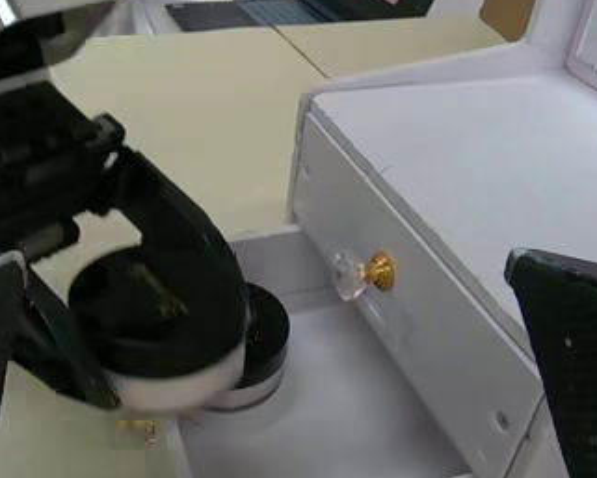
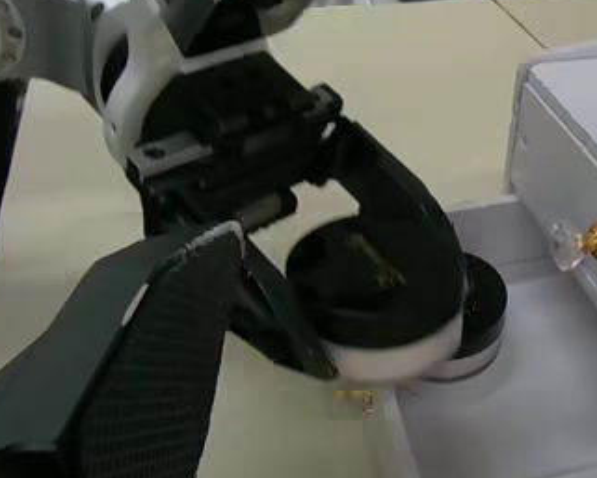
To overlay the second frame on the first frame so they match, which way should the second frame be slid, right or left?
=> Left.
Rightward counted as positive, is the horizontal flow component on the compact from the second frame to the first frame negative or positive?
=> Negative.
